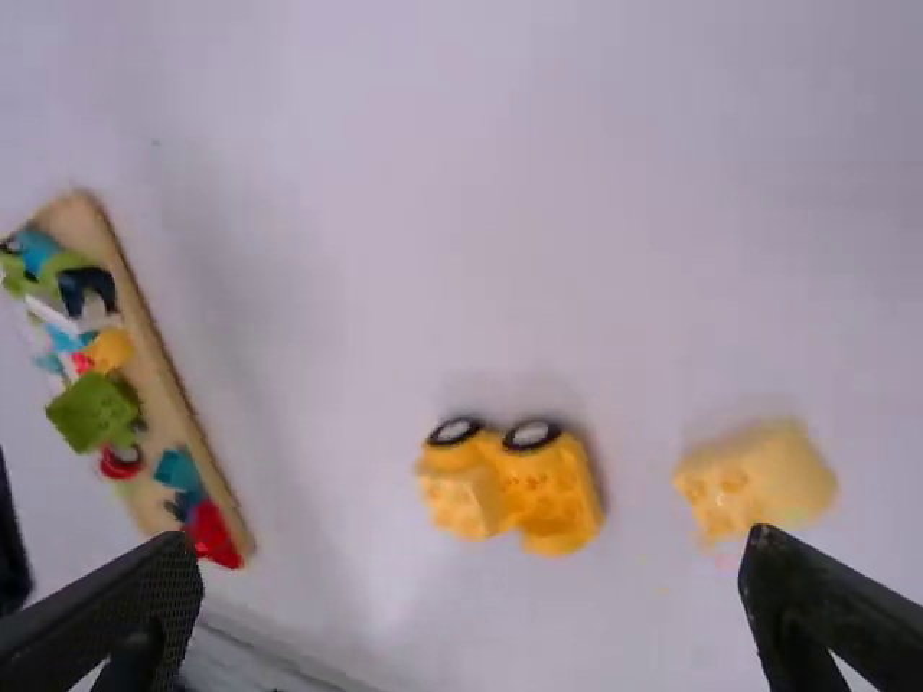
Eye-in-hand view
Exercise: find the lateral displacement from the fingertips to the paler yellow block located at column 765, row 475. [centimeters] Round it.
right by 11

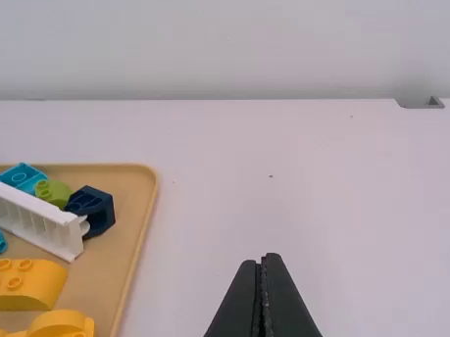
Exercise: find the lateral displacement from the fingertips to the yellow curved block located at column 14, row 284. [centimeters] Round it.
left by 18

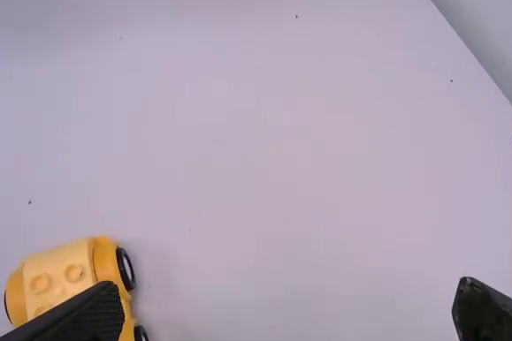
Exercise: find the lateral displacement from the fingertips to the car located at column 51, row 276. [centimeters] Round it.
left by 12

